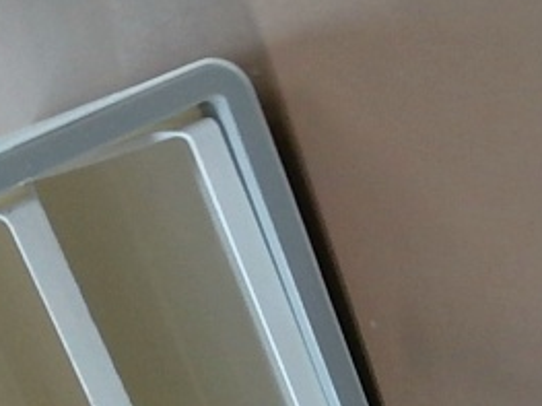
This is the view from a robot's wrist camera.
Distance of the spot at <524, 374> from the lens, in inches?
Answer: 9.0 inches
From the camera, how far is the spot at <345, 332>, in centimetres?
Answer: 30.7 centimetres
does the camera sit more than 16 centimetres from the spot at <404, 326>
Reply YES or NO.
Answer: YES
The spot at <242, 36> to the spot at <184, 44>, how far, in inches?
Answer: 1.9 inches
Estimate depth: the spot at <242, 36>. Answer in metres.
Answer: 0.282 metres
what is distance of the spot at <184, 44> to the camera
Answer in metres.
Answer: 0.322 metres
